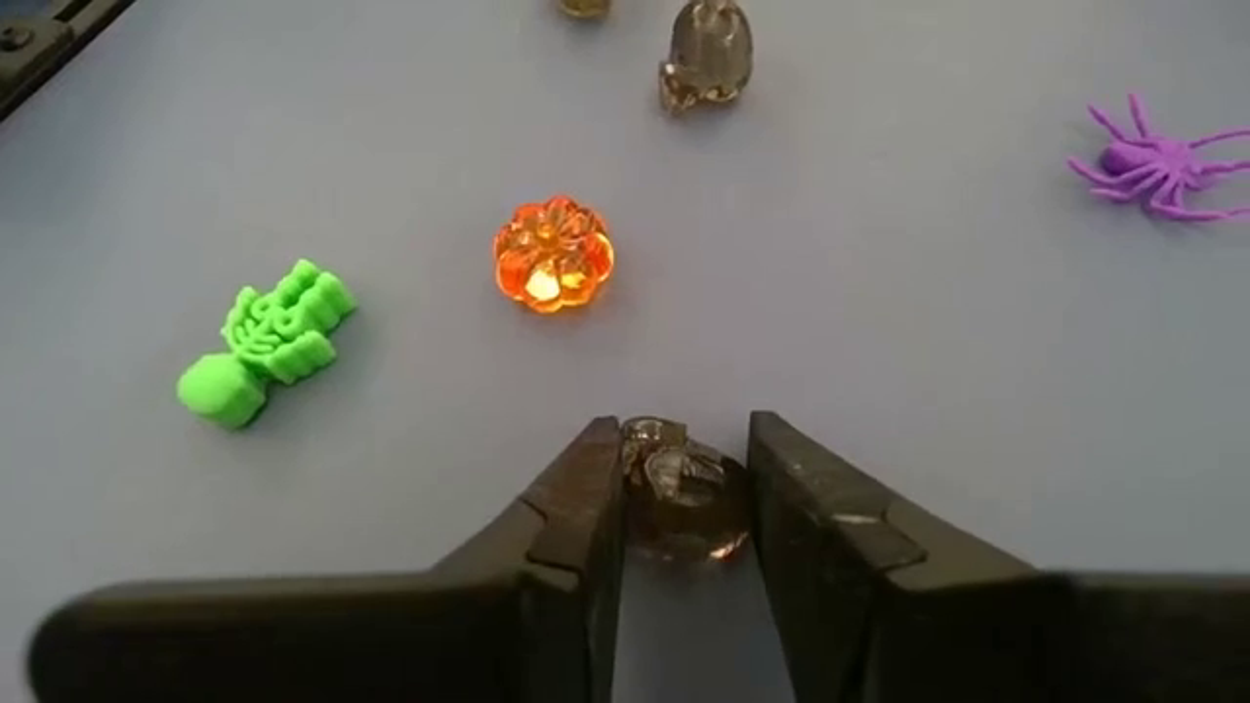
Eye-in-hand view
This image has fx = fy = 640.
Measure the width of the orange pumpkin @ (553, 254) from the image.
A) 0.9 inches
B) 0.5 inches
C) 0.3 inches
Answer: A
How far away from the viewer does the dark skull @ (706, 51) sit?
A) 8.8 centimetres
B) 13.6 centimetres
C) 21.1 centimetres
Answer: B
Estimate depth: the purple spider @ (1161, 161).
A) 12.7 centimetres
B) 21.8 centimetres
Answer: A
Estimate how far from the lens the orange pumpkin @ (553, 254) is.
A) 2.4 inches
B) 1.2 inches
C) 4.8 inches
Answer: C
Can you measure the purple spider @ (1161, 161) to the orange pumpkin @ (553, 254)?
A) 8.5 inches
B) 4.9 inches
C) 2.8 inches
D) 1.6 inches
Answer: B
